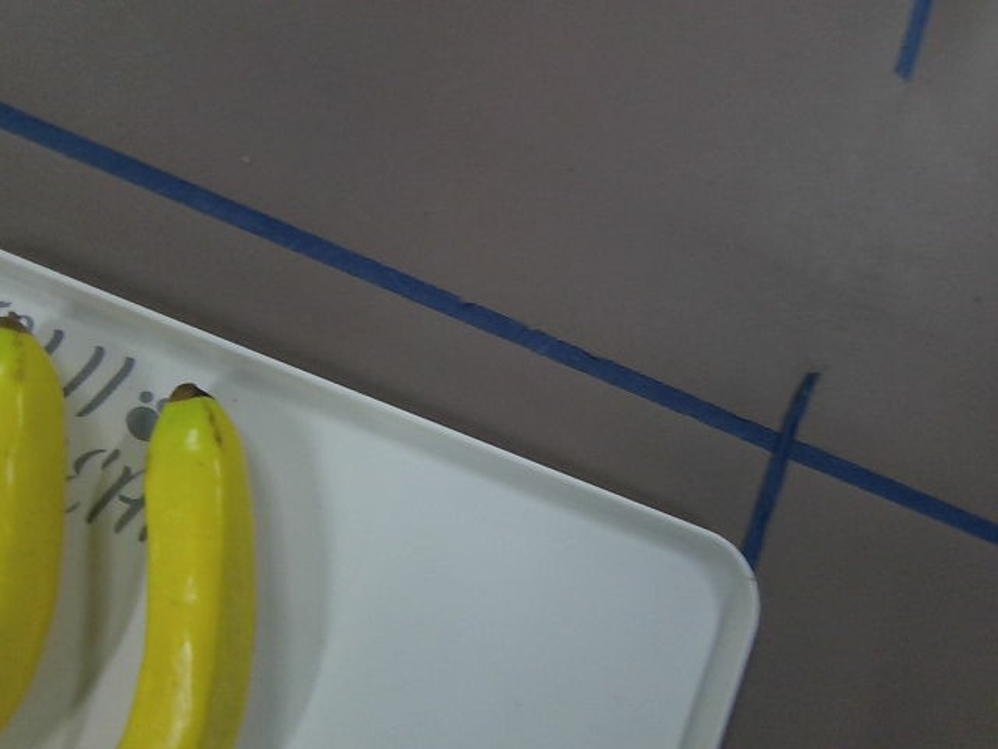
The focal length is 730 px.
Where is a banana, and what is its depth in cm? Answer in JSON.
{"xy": [189, 706], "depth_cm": 24.3}
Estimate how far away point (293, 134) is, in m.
0.311
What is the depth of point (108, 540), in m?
0.279
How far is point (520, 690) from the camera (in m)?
0.300
